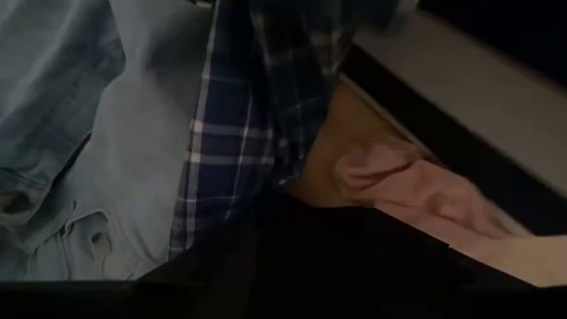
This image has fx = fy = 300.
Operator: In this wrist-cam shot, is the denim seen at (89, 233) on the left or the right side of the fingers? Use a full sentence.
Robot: From the hand's current position, the denim seen at (89, 233) is to the left.
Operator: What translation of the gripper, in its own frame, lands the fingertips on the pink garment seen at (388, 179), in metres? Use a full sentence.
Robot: The hand-frame displacement from the fingertips to the pink garment seen at (388, 179) is 0.08 metres to the right, 0.04 metres down and 0.15 metres forward.
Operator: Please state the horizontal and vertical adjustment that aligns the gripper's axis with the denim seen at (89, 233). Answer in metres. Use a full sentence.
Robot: The in-plane displacement from the gripper axis to the denim seen at (89, 233) amounts to 0.18 metres to the left and 0.09 metres down.
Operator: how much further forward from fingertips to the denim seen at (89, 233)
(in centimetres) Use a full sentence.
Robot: The remaining forward travel before the fingers are even with the denim seen at (89, 233) is 13 centimetres.
